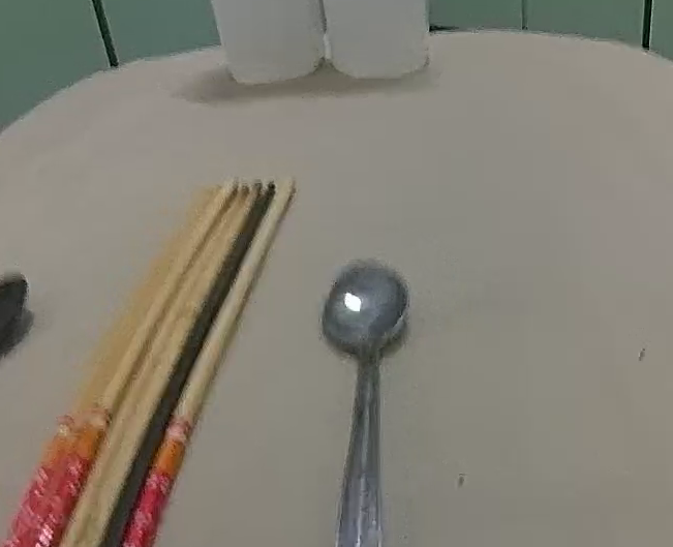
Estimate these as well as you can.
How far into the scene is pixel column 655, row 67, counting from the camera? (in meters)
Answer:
0.437 m.
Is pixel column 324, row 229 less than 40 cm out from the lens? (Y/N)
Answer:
Y.
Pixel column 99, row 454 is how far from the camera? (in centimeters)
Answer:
17.2 cm.
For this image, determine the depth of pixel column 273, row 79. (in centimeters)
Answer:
45.1 cm.
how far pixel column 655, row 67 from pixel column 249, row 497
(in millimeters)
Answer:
450 mm.
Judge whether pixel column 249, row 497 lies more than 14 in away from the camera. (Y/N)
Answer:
N.
